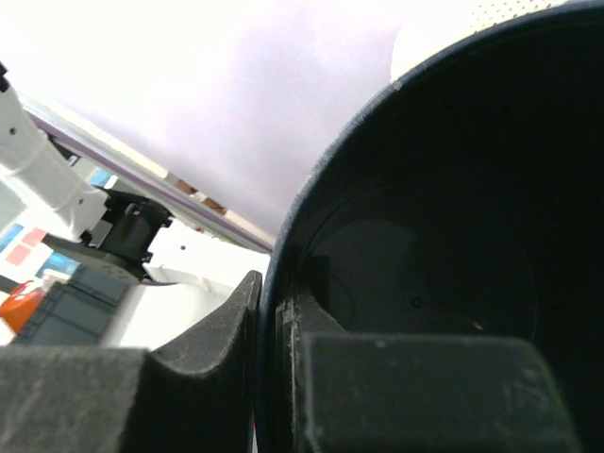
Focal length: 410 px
What's the camera depth reading for point x=22, y=92?
[A] 70.1 cm
[B] 34.3 cm
[C] 143.3 cm
Answer: [A]
How much larger is the depth of point x=525, y=192 than that of point x=422, y=122?
[A] 27.7 cm
[B] 6.8 cm
[C] 13.7 cm
[D] 3.4 cm
Answer: [D]
Please compute the straight-line distance between point x=259, y=196 and point x=22, y=92.
[A] 164.3 cm
[B] 86.1 cm
[C] 45.1 cm
[D] 23.6 cm
Answer: [C]
Give the depth of point x=259, y=196 relative to the camera.
[A] 77.5 cm
[B] 155.8 cm
[C] 109.9 cm
Answer: [A]
What is the true 3D distance from point x=525, y=192 to point x=515, y=300?
[A] 2.9 cm
[B] 5.5 cm
[C] 0.8 cm
[D] 1.5 cm
Answer: [B]
Quick one: depth of point x=515, y=300?
[A] 192.6 cm
[B] 91.8 cm
[C] 43.8 cm
[D] 20.9 cm
Answer: [D]
